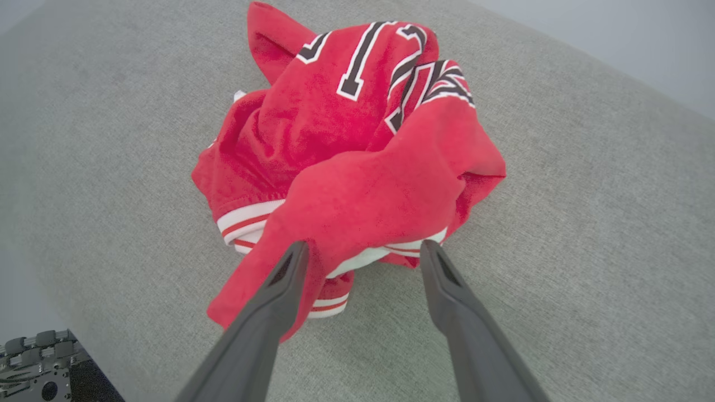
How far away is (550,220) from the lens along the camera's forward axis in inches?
7.62

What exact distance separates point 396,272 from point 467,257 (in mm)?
49

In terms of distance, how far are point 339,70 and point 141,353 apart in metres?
0.235

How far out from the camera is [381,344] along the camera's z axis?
0.175m

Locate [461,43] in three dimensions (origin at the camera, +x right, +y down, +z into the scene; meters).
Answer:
(0.104, -0.154, 0.269)

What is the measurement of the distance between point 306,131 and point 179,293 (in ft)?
0.499

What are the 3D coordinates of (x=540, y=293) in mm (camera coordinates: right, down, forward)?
(119, 61, 176)

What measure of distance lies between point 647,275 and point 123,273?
14.95 inches

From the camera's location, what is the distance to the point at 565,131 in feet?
0.739

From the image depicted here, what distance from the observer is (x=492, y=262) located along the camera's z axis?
0.184 metres

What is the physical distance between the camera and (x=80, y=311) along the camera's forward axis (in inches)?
8.17

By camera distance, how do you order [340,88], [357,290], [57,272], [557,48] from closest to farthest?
[340,88] → [357,290] → [57,272] → [557,48]

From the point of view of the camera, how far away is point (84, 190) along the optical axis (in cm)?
23.2

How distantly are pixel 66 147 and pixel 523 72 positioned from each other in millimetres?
432

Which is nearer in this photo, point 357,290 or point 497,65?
point 357,290

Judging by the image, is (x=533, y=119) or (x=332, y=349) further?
(x=533, y=119)

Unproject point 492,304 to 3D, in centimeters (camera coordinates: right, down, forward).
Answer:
(8.7, 6.7, 17.5)

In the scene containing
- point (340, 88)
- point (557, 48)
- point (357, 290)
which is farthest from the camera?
point (557, 48)

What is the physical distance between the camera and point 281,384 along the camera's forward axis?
0.174 metres

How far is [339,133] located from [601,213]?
19.9 cm

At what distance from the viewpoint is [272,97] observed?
15.9 centimetres

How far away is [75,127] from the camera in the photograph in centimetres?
25.0

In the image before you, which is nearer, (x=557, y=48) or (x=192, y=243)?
(x=192, y=243)
